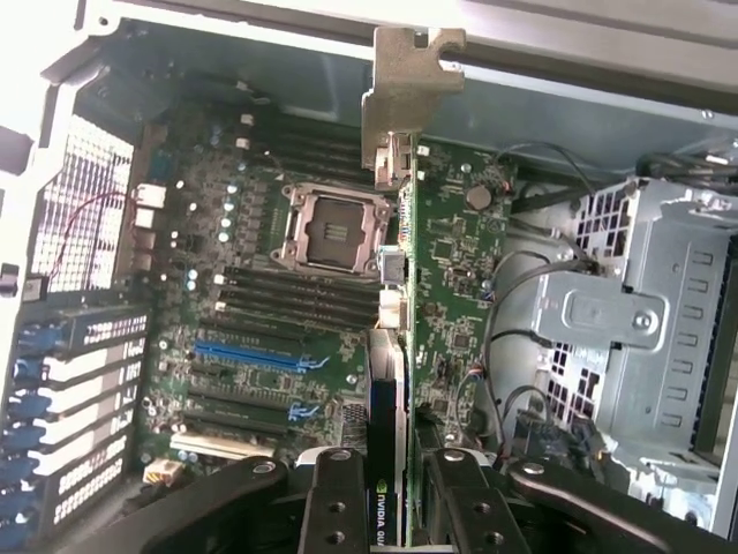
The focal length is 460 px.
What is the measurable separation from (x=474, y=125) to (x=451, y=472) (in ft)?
0.96

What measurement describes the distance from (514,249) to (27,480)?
39.3 centimetres

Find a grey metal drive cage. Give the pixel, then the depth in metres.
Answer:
[635,313], 0.309 metres

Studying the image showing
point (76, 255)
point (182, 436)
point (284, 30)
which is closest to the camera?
point (284, 30)

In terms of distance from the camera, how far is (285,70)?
30.0 centimetres

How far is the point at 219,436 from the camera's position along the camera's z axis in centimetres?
39.2

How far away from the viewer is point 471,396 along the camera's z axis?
1.280ft

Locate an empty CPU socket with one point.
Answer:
(332, 229)

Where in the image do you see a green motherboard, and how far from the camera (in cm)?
(266, 345), 38.8 cm

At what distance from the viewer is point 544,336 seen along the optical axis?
311 millimetres

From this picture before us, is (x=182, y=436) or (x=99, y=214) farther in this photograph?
(x=182, y=436)

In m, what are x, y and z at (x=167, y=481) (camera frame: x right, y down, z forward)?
(-0.162, 0.161, 0.364)

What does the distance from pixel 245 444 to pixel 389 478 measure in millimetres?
296

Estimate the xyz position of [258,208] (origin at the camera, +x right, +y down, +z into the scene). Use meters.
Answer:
(-0.092, -0.062, 0.383)

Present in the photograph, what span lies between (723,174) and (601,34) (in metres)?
0.19

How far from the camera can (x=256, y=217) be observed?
1.258ft

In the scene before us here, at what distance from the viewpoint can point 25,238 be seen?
0.784 ft

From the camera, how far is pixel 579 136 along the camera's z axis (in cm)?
31.5

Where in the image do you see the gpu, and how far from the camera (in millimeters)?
[388, 438], 127 millimeters

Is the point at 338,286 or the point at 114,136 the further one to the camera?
the point at 338,286

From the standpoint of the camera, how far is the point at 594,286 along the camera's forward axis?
1.011 feet
